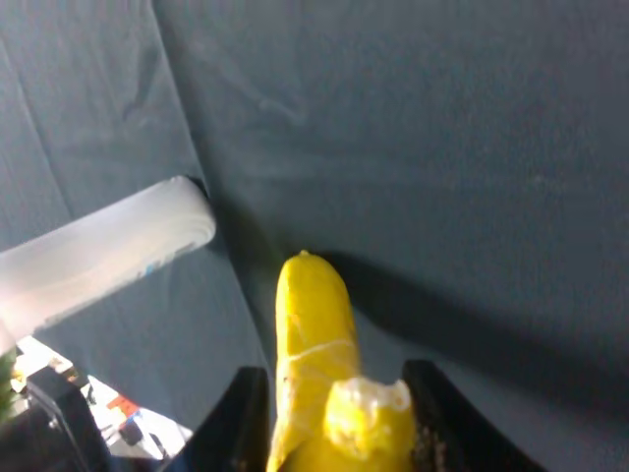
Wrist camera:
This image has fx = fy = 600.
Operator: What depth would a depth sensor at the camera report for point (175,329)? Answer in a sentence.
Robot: The camera is 395 millimetres from point (175,329).
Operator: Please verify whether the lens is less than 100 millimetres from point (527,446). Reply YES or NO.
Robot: NO.
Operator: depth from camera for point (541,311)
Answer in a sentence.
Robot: Point (541,311) sits about 192 millimetres away.
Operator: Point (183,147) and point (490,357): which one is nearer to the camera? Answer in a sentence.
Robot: Point (490,357) is closer to the camera.
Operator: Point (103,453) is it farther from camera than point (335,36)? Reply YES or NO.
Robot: YES.
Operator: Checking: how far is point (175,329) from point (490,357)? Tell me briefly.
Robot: About 239 millimetres.
